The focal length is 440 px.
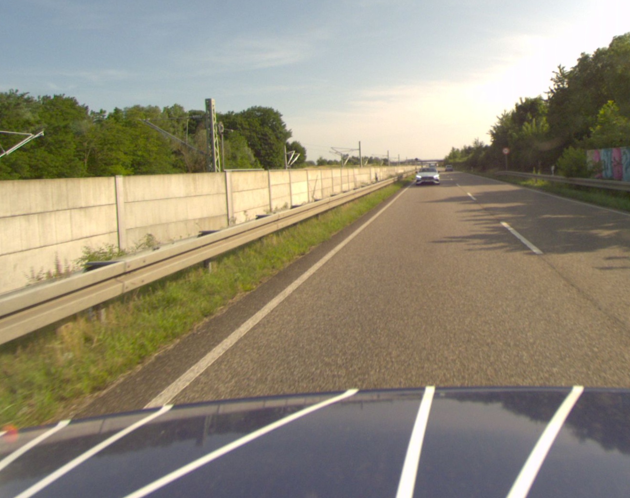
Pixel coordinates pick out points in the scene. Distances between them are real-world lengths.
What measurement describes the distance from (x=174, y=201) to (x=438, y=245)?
14.1 meters

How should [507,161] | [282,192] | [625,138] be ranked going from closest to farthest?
[625,138], [282,192], [507,161]

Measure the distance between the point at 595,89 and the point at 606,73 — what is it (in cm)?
296

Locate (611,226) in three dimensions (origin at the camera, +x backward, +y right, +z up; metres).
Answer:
(-8.67, 6.68, 0.37)

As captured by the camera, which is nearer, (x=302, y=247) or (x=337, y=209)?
(x=302, y=247)

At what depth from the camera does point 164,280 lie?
5415 millimetres

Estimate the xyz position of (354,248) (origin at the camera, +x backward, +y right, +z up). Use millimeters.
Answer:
(-9285, 911, 10)

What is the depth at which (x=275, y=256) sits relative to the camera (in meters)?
8.06

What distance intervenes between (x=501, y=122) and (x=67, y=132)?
5692 centimetres

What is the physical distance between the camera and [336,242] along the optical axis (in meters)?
9.97

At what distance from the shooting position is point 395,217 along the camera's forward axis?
13938 millimetres

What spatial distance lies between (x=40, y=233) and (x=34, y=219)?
46 centimetres

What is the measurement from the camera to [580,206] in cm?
1244

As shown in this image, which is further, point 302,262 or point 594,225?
point 594,225

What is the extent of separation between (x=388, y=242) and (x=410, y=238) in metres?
0.64

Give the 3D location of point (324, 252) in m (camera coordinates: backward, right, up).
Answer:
(-9.08, 0.28, -0.06)

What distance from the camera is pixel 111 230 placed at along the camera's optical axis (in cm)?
1828

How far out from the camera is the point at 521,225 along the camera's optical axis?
9.83m

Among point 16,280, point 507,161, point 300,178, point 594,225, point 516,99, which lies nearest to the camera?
point 594,225

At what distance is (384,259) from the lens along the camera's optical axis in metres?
7.97

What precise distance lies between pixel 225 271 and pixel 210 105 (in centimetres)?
1913

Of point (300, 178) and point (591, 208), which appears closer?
point (591, 208)

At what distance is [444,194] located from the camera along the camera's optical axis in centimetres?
2080
